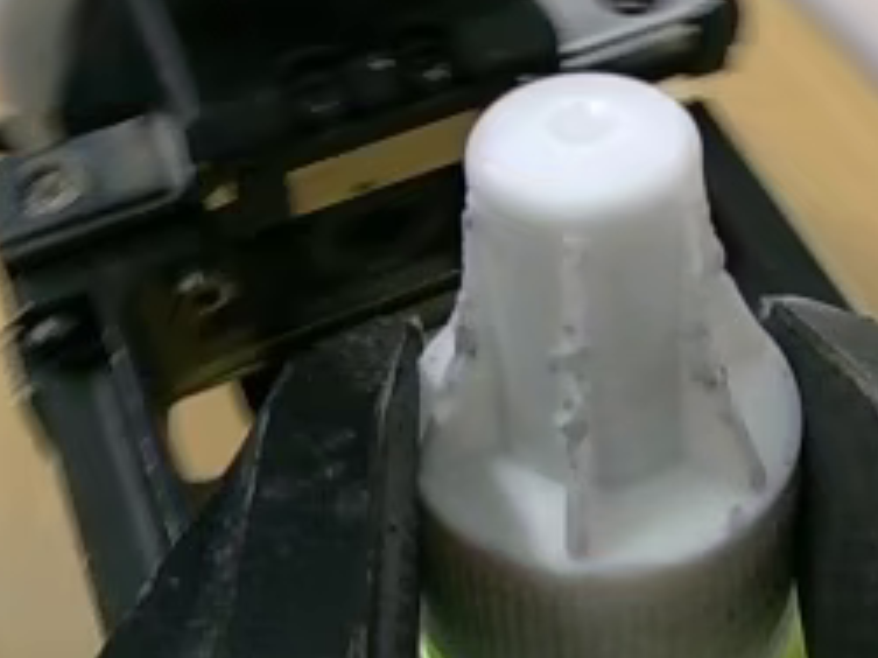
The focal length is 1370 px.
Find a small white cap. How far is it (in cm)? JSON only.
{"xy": [606, 390], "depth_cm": 8.0}
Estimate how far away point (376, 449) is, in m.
0.08
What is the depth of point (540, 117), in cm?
8.4
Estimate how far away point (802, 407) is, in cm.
8.8
